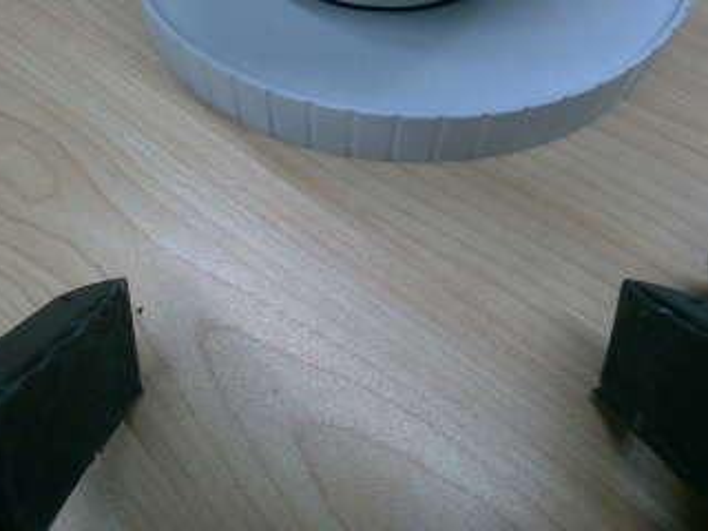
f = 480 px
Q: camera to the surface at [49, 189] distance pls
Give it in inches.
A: Maybe 4.4 in.
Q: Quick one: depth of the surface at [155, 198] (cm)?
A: It's about 11.3 cm away.
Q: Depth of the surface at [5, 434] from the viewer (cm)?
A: I'd say 5.1 cm.
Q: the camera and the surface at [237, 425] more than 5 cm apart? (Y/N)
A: Y.
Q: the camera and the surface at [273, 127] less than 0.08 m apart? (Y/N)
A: N.
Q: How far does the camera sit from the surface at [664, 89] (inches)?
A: I'd say 5.3 in.
